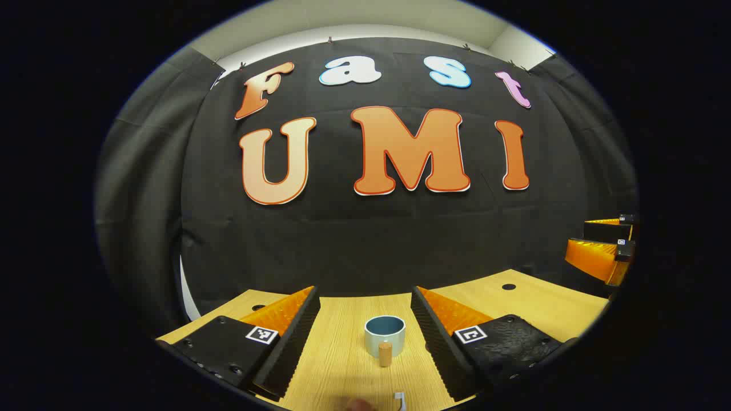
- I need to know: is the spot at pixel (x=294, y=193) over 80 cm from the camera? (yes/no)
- no
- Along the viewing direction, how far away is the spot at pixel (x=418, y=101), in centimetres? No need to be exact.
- Close to 50 cm.
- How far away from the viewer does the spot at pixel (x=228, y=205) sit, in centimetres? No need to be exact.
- I'd estimate 52 cm.
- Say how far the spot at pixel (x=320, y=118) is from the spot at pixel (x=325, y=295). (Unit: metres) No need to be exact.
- Around 0.65 m.
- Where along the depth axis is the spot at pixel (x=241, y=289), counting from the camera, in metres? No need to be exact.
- It's about 0.53 m away.
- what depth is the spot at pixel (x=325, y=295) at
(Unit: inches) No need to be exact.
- Roughly 21 in.
